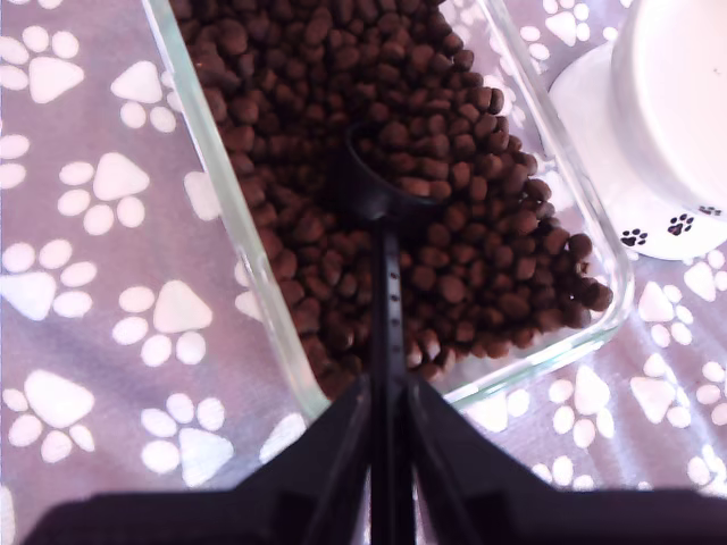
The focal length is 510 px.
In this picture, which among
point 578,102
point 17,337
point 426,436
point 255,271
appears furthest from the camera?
point 578,102

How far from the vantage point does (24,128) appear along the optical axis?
19.0 centimetres

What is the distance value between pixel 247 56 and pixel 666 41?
0.17 m

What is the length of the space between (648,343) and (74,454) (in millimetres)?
236

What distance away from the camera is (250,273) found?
138 mm

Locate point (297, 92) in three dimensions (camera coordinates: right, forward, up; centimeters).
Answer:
(-2.7, 18.5, 6.7)

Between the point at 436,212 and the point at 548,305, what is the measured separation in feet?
0.16

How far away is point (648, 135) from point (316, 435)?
17.9cm

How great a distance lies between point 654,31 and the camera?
0.668 ft

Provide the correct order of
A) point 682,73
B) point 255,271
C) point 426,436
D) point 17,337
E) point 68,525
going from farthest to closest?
1. point 682,73
2. point 17,337
3. point 255,271
4. point 426,436
5. point 68,525

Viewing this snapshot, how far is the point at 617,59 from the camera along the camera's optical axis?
209mm

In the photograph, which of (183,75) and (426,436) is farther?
(183,75)

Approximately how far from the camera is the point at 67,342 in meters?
0.17

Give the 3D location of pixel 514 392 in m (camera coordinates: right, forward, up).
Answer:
(0.059, 0.213, -0.047)

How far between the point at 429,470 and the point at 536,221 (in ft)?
0.37

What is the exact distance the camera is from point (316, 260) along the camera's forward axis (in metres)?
0.17

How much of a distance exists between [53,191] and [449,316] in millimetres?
149

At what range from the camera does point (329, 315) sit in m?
0.16

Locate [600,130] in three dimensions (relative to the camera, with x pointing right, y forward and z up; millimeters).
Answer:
(104, 234, 68)

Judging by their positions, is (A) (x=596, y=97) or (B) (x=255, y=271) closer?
(B) (x=255, y=271)

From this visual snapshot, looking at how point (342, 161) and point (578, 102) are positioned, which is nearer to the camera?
point (342, 161)

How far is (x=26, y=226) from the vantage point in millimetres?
181

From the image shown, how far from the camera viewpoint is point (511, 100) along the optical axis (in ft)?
0.62
